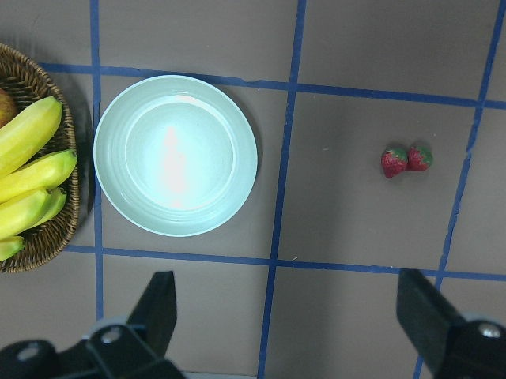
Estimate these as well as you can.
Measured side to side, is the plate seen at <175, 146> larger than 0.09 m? yes
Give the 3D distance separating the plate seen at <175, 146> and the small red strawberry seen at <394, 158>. approx. 0.271 m
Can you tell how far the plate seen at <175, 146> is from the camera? approx. 0.462 m
